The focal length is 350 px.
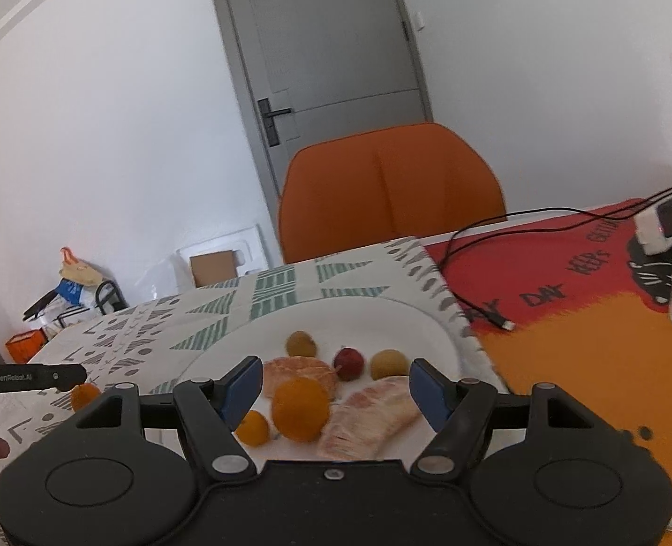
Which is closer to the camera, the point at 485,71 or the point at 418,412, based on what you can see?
the point at 418,412

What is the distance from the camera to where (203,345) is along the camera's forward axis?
357mm

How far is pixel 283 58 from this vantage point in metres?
1.404

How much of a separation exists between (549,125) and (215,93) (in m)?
1.413

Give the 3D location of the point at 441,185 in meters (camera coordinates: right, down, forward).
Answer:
(0.228, -0.189, 0.718)

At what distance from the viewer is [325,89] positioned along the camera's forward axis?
4.847 feet

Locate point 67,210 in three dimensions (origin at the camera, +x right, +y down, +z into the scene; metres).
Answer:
(-1.552, -0.371, 1.564)

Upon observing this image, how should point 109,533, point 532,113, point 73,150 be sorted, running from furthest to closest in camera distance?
point 73,150 > point 532,113 > point 109,533

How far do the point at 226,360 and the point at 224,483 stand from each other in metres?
0.242

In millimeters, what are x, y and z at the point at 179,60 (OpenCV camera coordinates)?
(-762, -1044, 1358)

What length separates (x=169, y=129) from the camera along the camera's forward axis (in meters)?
1.490

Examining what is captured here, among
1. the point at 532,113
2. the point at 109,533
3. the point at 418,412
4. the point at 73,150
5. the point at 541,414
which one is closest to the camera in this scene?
the point at 109,533

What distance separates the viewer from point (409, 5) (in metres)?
1.277

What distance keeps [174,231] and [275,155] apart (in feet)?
2.160

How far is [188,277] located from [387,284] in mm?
1511

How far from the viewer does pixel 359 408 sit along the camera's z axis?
0.204m

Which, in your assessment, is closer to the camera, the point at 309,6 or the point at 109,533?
the point at 109,533

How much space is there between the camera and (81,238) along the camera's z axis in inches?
64.30

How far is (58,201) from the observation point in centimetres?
153.8

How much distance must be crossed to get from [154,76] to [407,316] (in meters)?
1.784

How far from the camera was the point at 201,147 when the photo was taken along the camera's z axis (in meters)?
1.540

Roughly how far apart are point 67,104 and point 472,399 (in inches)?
87.15
